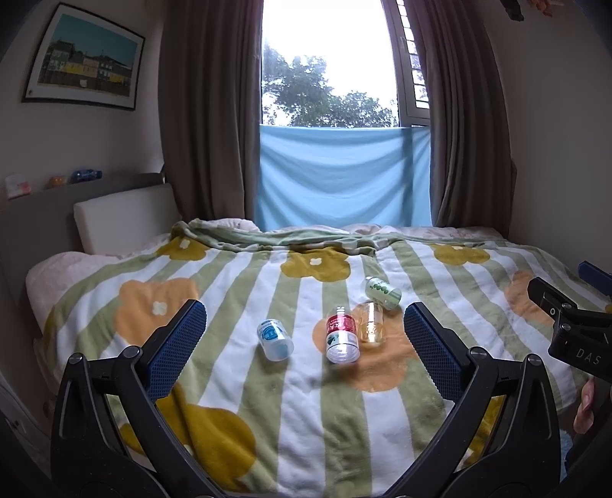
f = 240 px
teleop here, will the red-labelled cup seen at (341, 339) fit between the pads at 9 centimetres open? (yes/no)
Yes
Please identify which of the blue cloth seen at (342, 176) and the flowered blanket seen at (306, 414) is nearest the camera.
The flowered blanket
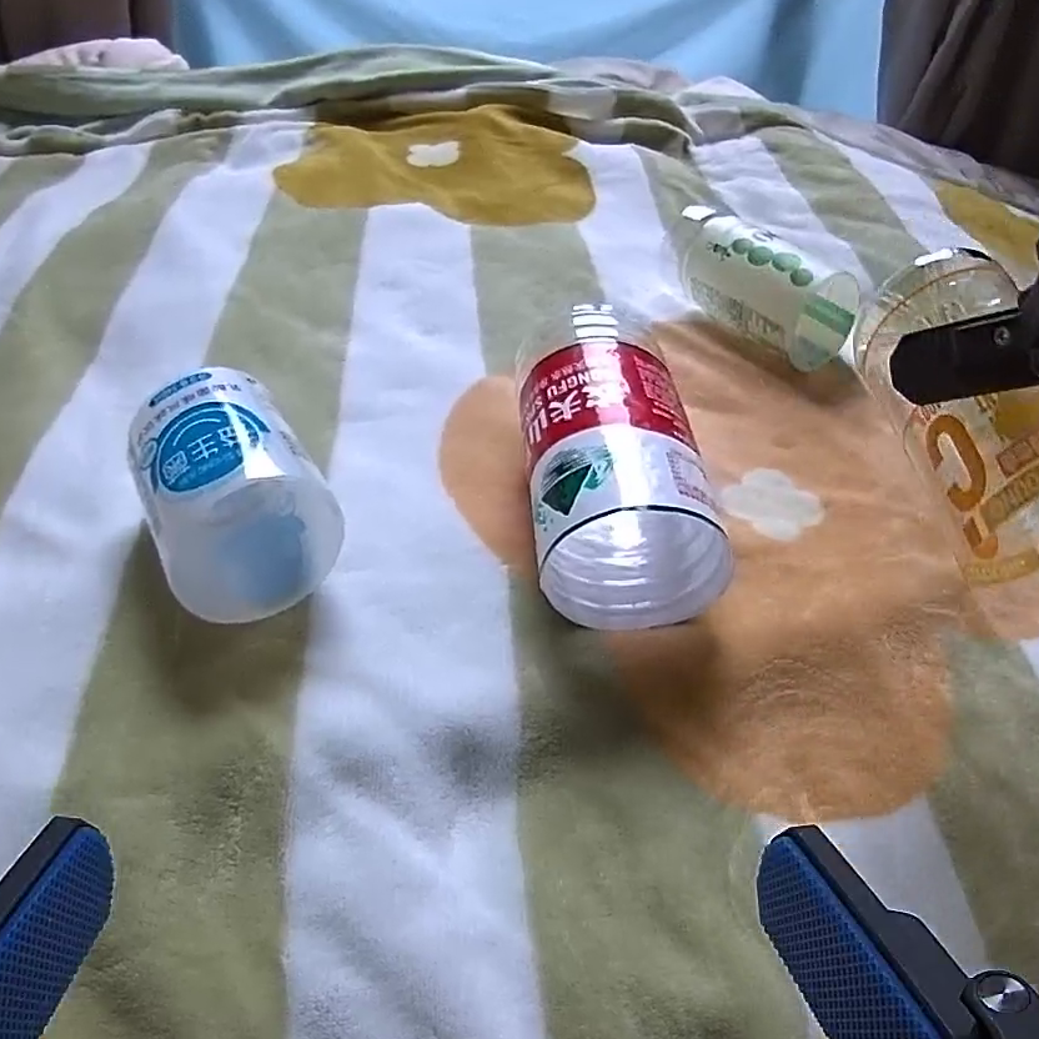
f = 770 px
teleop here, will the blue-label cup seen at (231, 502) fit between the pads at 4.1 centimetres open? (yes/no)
No
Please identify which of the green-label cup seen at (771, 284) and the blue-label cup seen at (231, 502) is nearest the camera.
The blue-label cup
